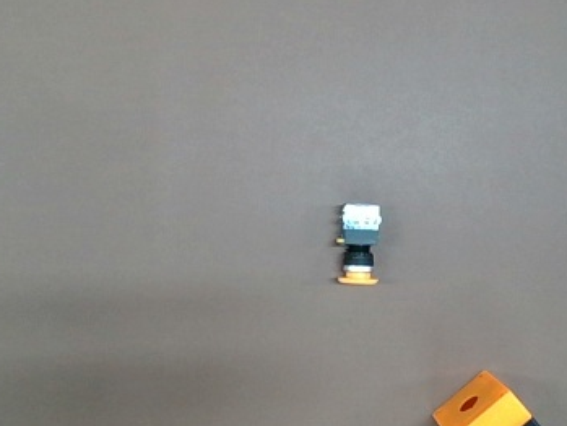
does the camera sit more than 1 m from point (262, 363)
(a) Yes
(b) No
b
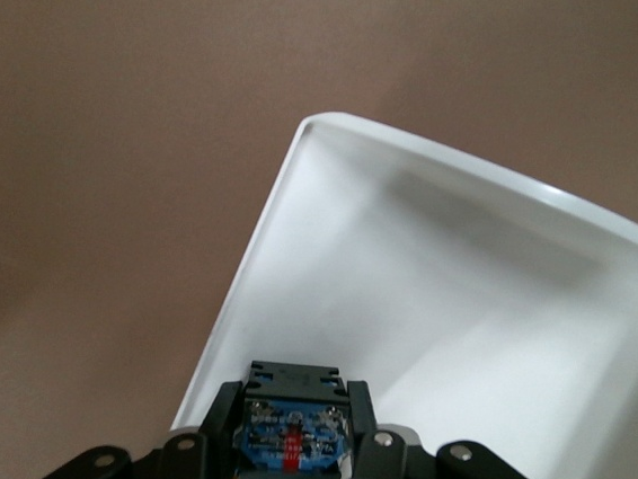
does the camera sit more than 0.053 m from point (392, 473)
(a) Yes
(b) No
a
